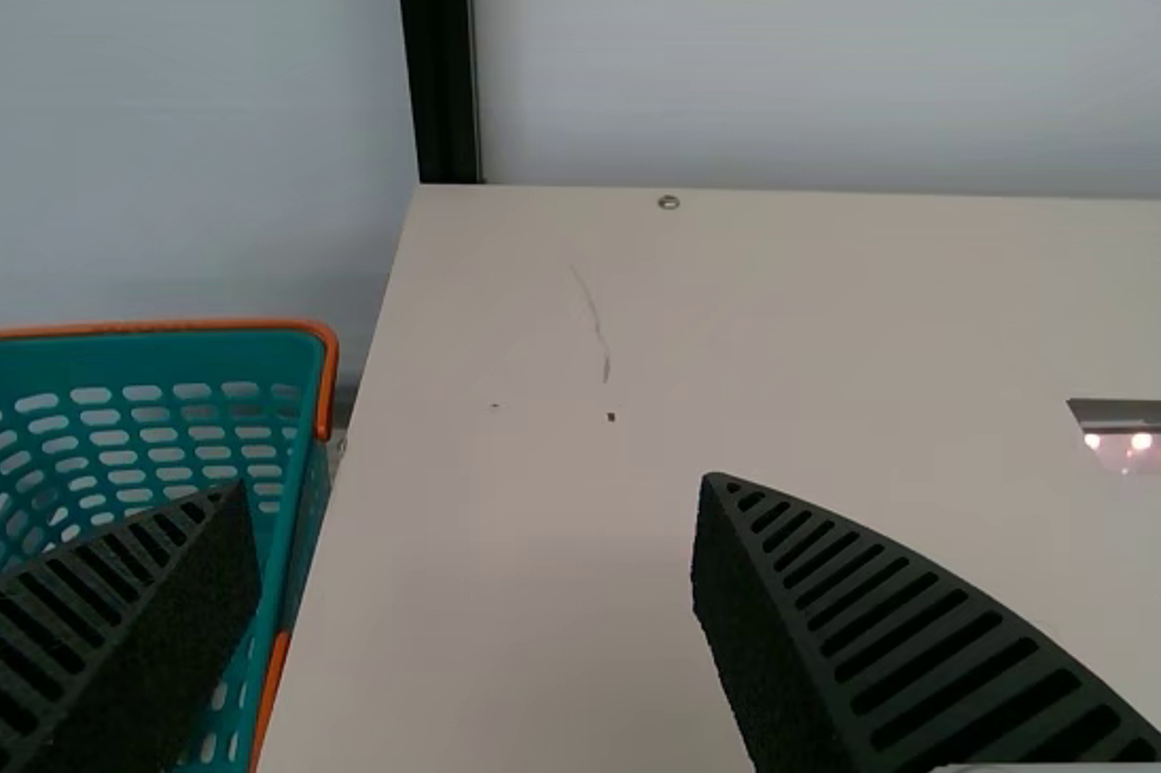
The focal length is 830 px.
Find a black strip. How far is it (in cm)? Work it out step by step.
Location: (439, 34)
Endpoints: (411, 91), (472, 85)
Span in pixels = sqrt((472 - 411)**2 + (91 - 85)**2) = 61 px
Physical span ~ 3.8 cm
Depth = focal length * physical span / span in pixels = 830 * 3.8 / 61 = 51.7 cm
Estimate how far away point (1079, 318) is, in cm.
46.4
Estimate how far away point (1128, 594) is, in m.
0.343
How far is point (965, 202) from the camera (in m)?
0.548
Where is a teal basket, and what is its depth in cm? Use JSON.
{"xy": [11, 443], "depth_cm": 55.5}
